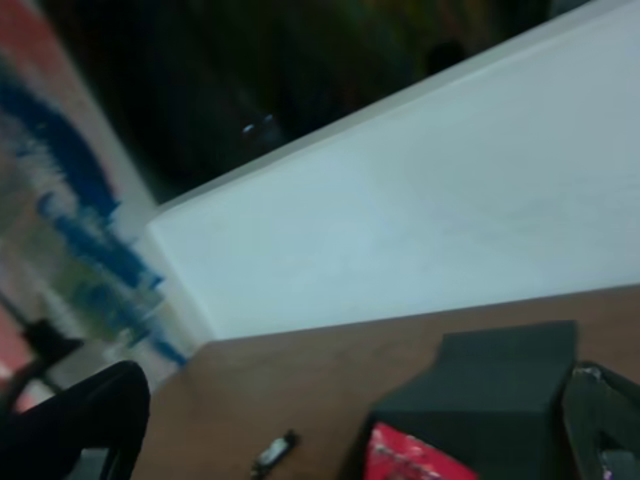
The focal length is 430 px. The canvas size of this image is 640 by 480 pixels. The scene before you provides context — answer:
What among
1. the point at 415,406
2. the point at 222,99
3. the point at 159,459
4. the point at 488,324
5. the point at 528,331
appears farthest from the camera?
the point at 222,99

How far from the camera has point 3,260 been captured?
0.954m

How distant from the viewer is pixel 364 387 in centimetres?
66.7

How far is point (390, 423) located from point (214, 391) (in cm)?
53.1

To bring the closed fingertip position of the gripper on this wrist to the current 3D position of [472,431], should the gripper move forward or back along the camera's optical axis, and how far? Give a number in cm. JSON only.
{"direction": "forward", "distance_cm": 32.9}

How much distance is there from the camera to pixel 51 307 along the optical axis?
99.7 centimetres

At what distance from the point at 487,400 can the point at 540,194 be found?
31.2cm

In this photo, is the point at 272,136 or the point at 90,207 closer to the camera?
the point at 272,136

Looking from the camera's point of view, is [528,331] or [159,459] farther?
[159,459]

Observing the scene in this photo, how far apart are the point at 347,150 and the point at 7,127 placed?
74.7cm

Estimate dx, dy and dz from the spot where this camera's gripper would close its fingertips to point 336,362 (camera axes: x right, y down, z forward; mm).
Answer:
(24, 184, 682)

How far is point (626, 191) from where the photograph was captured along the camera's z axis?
0.527m

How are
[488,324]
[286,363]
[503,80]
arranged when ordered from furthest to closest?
[286,363] > [488,324] > [503,80]

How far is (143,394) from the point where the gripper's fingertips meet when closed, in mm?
46

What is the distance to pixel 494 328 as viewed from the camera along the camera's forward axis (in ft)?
2.096

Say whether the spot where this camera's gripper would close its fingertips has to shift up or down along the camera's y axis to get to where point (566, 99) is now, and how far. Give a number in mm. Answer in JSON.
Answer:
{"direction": "up", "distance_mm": 212}

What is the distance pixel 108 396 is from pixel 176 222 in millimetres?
981

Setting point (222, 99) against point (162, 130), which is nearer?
point (222, 99)

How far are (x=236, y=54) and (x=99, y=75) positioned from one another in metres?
0.381

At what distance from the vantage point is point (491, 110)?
569mm

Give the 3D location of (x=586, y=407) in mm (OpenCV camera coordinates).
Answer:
(52, 33, 81)

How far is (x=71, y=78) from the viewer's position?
1.011 metres

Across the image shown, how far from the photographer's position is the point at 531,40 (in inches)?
20.35

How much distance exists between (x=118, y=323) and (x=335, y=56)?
0.784 meters

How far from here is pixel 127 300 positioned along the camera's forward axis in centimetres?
107.3

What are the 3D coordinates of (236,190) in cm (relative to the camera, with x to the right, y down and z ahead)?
(-16.4, -10.0, 87.8)

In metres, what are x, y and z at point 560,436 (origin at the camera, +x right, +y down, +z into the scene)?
(0.224, 0.183, 0.384)
